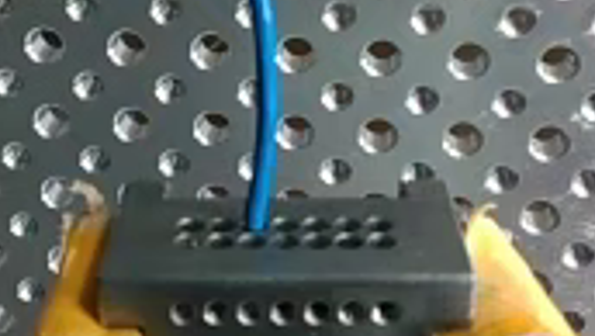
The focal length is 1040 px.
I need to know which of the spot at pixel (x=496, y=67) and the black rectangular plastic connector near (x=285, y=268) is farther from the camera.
I think the spot at pixel (x=496, y=67).
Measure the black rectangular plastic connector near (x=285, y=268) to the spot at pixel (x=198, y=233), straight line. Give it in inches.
0.5 in
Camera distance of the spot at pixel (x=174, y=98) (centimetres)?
25.1 cm, roughly.
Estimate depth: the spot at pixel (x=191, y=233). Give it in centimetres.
Looks like 12.2 cm.
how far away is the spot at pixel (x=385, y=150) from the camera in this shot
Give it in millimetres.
It's about 253 mm away.
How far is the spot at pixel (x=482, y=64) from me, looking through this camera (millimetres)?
It's 240 mm away.
